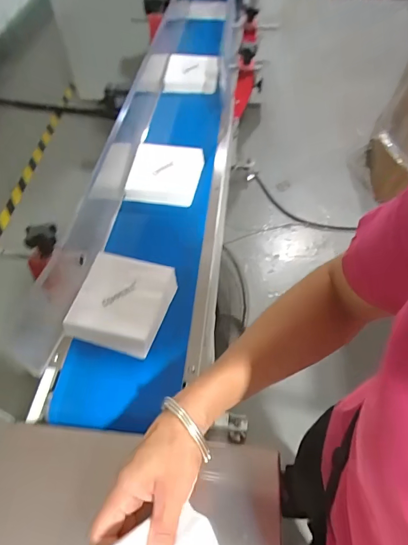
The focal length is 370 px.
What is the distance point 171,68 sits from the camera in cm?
91.3

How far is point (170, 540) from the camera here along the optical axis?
0.283 meters

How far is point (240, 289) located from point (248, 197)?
70.7cm

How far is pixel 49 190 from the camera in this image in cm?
191.1

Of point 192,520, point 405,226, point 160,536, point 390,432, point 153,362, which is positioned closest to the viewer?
point 390,432

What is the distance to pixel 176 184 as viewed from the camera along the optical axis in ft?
2.128

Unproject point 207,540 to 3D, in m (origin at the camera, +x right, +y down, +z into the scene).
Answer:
(0.003, 0.242, 0.335)

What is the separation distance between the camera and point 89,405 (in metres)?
0.450

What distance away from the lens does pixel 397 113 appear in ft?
5.097

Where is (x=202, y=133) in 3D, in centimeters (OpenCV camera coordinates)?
(-0.3, -35.4, 94.4)

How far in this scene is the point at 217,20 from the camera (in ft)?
3.702

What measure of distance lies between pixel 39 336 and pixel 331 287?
1.198 ft

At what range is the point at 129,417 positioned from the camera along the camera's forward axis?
1.451ft

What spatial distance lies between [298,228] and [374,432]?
161.9 centimetres

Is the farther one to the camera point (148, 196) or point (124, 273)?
point (148, 196)

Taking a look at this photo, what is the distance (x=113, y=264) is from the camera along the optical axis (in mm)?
533

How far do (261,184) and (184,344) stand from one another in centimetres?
157.1

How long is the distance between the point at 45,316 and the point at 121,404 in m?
0.155

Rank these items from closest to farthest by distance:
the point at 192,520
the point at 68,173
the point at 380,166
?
1. the point at 192,520
2. the point at 380,166
3. the point at 68,173

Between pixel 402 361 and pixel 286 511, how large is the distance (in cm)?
107.8

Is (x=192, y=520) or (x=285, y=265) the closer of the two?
(x=192, y=520)

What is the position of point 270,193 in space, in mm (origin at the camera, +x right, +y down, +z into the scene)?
(346, -415, 1942)
